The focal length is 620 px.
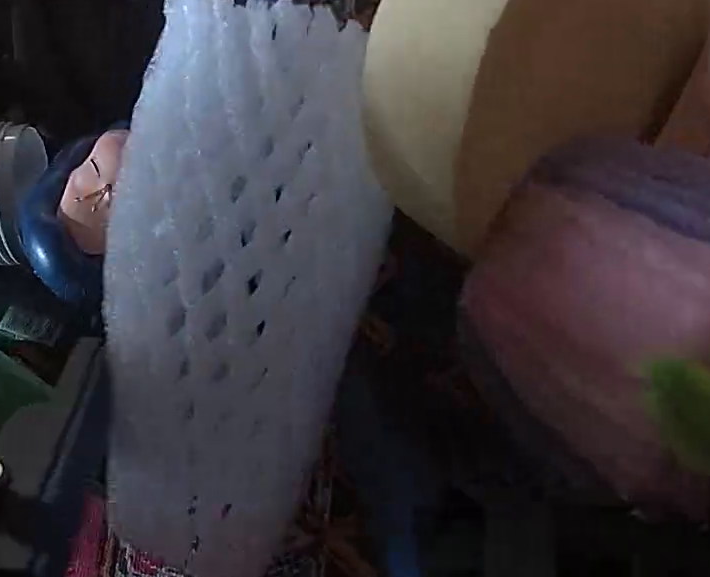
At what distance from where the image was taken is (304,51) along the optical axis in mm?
106

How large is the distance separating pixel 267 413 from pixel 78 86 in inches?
4.76

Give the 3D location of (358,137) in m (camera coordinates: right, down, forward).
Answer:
(0.001, -0.027, 0.110)

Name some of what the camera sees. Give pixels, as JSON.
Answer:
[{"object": "foam net sleeve", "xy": [228, 287]}]

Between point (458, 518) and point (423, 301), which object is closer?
point (458, 518)

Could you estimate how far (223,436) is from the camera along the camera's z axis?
111 mm

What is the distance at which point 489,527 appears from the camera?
0.242 ft

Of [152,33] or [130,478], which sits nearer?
[130,478]

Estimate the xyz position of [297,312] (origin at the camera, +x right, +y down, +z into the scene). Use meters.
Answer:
(-0.010, 0.004, 0.110)

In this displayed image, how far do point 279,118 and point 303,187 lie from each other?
13 mm

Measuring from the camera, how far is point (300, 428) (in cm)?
11.5

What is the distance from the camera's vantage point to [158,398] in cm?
10.9

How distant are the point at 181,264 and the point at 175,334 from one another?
0.013 metres

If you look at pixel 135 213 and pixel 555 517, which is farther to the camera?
pixel 135 213

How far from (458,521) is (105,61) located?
15.7cm

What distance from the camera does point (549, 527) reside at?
0.073 m

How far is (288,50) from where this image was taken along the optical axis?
0.346 ft

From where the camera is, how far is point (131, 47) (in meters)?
0.163
